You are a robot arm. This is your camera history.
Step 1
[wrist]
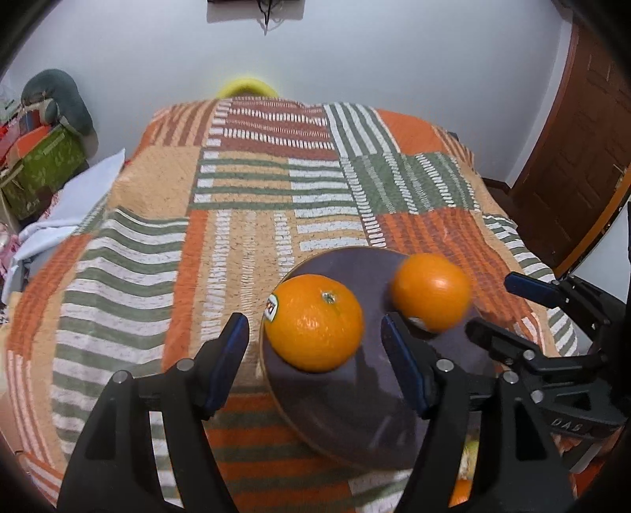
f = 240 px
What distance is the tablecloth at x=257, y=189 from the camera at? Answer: The camera is separated from the tablecloth at x=257, y=189 by 28.0 centimetres.
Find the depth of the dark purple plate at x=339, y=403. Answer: The z-distance from the camera to the dark purple plate at x=339, y=403 is 13.6 centimetres.
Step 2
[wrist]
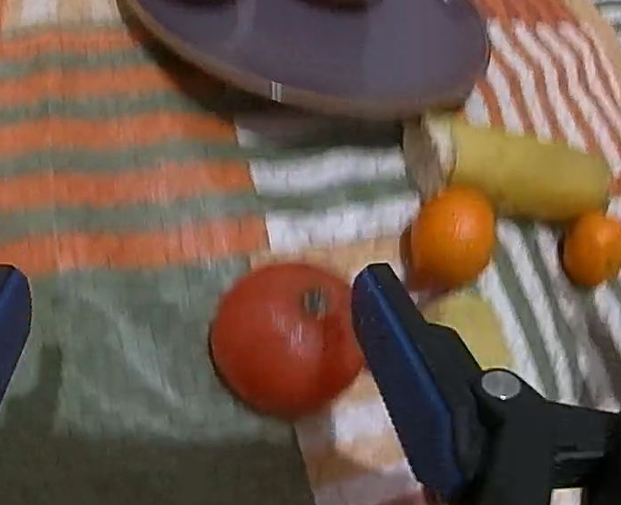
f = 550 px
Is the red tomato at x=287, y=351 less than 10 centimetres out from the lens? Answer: no
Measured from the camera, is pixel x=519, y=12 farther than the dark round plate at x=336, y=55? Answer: yes
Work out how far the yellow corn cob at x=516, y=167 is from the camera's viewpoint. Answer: The photo places the yellow corn cob at x=516, y=167 at a depth of 22.2 centimetres.
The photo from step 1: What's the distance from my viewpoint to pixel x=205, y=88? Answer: The range from the camera to pixel x=205, y=88 is 83.1 centimetres.
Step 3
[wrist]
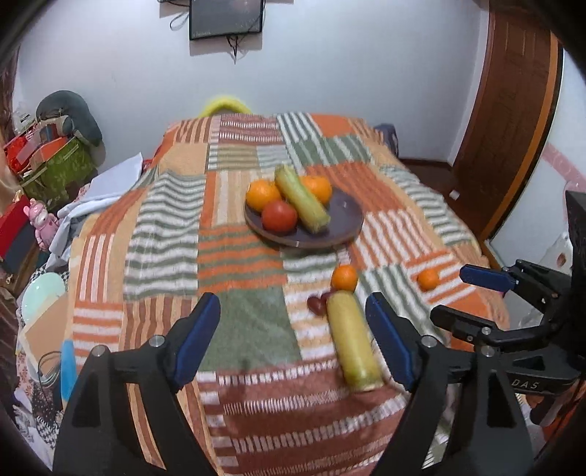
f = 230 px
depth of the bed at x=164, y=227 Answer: From where the picture was taken, the bed at x=164, y=227 is about 31.5 centimetres away.
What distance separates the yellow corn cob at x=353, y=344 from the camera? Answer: The range from the camera to the yellow corn cob at x=353, y=344 is 19.4 centimetres.
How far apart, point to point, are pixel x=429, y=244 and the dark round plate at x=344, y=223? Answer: The distance of pixel x=429, y=244 from the dark round plate at x=344, y=223 is about 16.5 centimetres.
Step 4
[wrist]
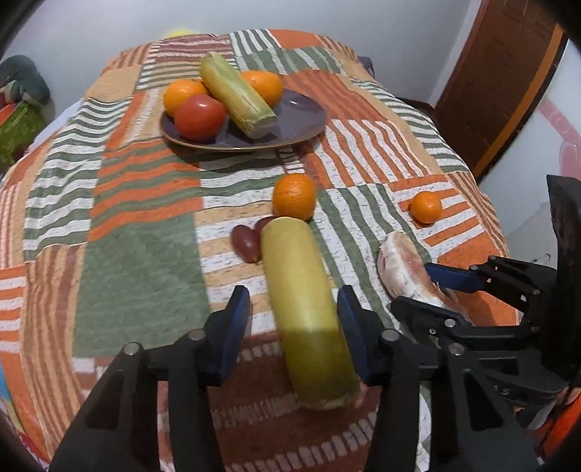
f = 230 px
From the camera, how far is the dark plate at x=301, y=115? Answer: In this image, the depth of the dark plate at x=301, y=115 is roughly 25.0 centimetres.
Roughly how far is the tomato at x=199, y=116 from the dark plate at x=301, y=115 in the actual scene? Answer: The vector from the tomato at x=199, y=116 to the dark plate at x=301, y=115 has a length of 12.7 centimetres.
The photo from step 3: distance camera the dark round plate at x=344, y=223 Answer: Relative to the camera, the dark round plate at x=344, y=223 sits at a depth of 35.0 centimetres.
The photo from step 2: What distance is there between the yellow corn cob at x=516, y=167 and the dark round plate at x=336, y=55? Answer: The yellow corn cob at x=516, y=167 and the dark round plate at x=336, y=55 sit about 9.8 centimetres from each other.
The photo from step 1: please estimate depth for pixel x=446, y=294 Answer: From where the picture was taken, pixel x=446, y=294 is about 15.1 centimetres away.
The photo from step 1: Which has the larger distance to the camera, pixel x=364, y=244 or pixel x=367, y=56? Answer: Of pixel x=364, y=244 and pixel x=367, y=56, the more remote from the camera is pixel x=367, y=56.
